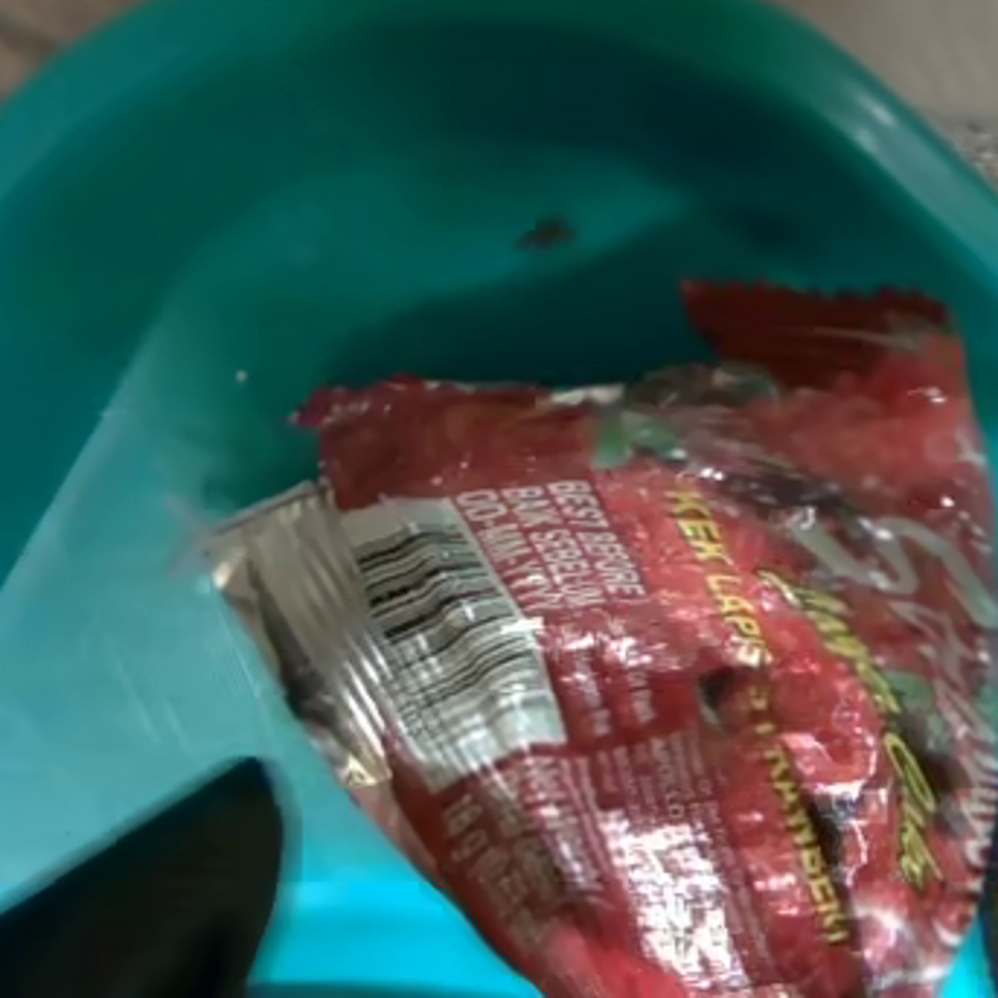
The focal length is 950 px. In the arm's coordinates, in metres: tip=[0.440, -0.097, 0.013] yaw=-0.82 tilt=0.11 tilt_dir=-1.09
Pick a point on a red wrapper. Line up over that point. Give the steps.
Red wrapper: pixel (664, 676)
Spot straight below the gripper: (611, 703)
Error right in the picture: about 0.002 m
Error up in the picture: about 0.028 m
Picture right, in the arm's axes = (cos(yaw), sin(yaw)) = (cos(-0.82), sin(-0.82)) = (0.682, -0.731)
Picture up, in the arm's axes = (-sin(yaw), cos(yaw)) = (0.731, 0.682)
Move = error right * picture right + error up * picture up = 0.002 * (0.682, -0.731) + 0.028 * (0.731, 0.682) = (0.022, 0.018) m
Goal = tip + move = (0.440, -0.097) + (0.022, 0.018) = (0.462, -0.079) m
Length of the move = sqrt(0.022^2 + 0.018^2) = 0.028 m
Lined up before moving (within 0.02 m)? 0.028 >= 0.02, so no
